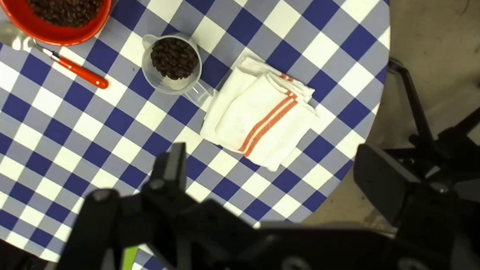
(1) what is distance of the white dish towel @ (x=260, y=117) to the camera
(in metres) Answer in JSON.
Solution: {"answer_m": 0.523}
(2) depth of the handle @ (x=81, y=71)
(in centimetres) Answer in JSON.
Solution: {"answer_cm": 50.8}
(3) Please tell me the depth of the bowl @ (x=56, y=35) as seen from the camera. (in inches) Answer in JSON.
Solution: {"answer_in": 17.9}
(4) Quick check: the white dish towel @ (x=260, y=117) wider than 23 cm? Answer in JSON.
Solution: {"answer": false}
